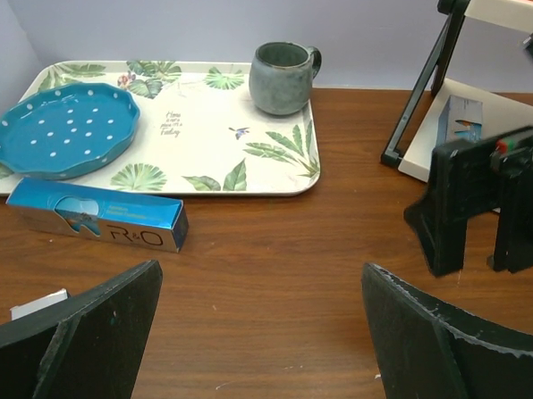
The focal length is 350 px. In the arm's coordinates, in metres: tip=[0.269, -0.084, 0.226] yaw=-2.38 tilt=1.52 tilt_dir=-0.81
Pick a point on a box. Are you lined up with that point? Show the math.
Box: at (55, 207)
Spot straight below the gripper: (262, 389)
Gap right in the picture: about -0.225 m
Gap up in the picture: about 0.167 m
Picture right, in the arm's axes = (cos(yaw), sin(yaw)) = (cos(-2.38), sin(-2.38)) = (-0.724, -0.690)
Picture up, in the arm's axes = (-sin(yaw), cos(yaw)) = (0.690, -0.724)
Move = gap right * picture right + gap up * picture up = -0.225 * (-0.724, -0.690) + 0.167 * (0.690, -0.724) = (0.278, 0.034) m
Goal = tip + move = (0.269, -0.084) + (0.278, 0.034) = (0.547, -0.050) m
Length of the move = sqrt(0.278^2 + 0.034^2) = 0.280 m
Lined up (within 0.02 m)? 0.280 >= 0.02, so no
